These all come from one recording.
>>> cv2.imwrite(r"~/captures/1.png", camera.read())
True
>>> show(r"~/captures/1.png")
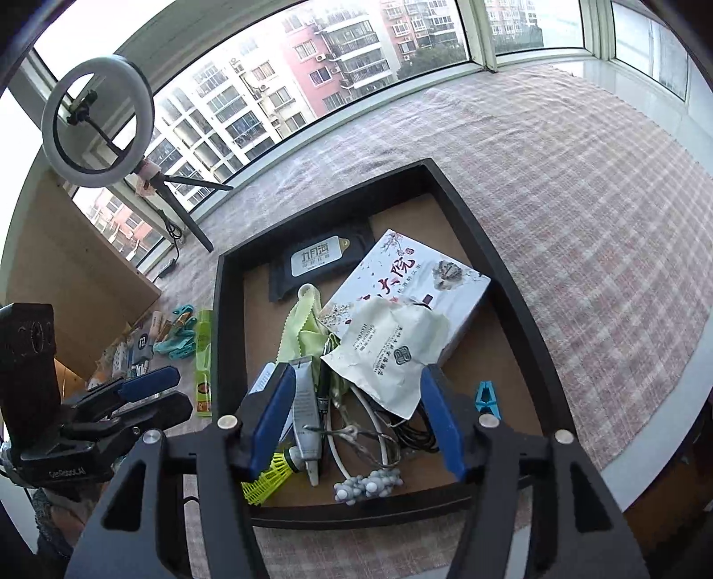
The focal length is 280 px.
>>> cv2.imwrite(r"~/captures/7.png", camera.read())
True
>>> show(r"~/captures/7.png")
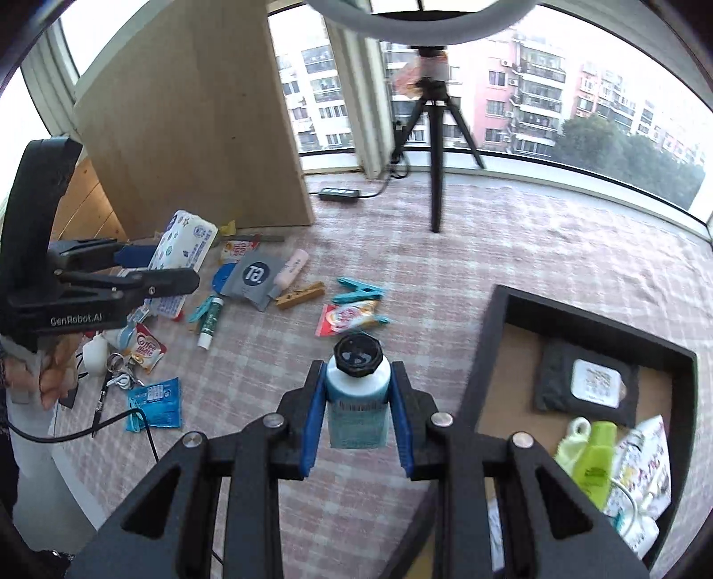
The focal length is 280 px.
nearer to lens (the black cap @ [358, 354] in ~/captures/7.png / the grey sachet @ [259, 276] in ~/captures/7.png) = black cap
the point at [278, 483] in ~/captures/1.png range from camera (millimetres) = 210
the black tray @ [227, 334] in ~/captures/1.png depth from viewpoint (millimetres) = 313
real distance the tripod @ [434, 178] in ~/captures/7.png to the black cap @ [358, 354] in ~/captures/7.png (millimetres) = 264
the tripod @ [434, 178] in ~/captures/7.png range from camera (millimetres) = 293
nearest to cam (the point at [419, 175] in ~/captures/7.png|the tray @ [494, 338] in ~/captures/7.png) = tray @ [494, 338] in ~/captures/7.png
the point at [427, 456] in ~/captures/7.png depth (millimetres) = 65
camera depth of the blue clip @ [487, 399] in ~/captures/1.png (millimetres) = 201
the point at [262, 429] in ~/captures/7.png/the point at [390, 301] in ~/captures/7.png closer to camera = point at [262, 429] in ~/captures/7.png
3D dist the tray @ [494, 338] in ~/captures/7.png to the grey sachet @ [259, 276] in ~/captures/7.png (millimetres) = 279
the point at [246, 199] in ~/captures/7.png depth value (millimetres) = 368
